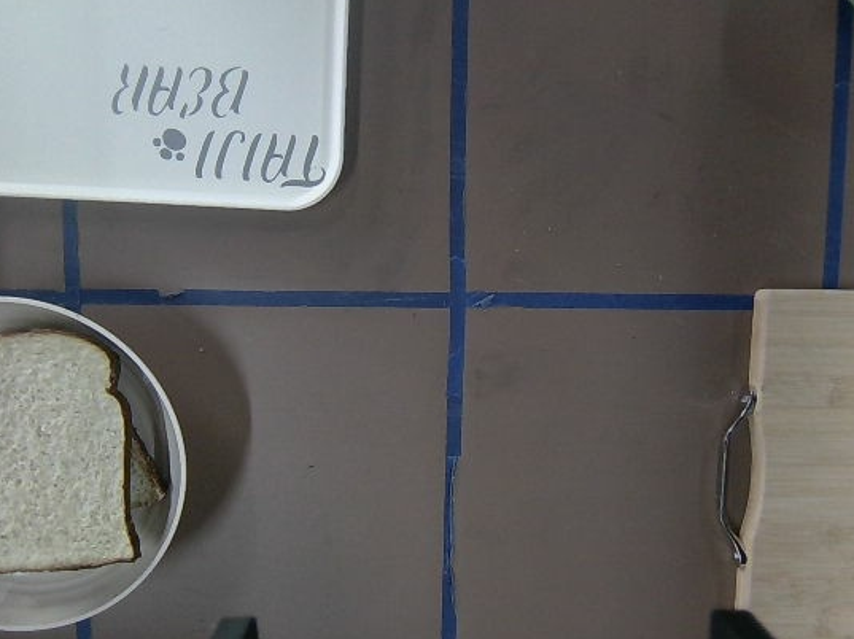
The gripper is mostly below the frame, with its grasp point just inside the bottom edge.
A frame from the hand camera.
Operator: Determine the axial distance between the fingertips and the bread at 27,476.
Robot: 27.0 centimeters
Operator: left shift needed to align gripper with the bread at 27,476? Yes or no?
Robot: Yes
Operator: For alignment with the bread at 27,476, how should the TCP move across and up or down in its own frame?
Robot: 24.6 centimeters left; 3.3 centimeters down
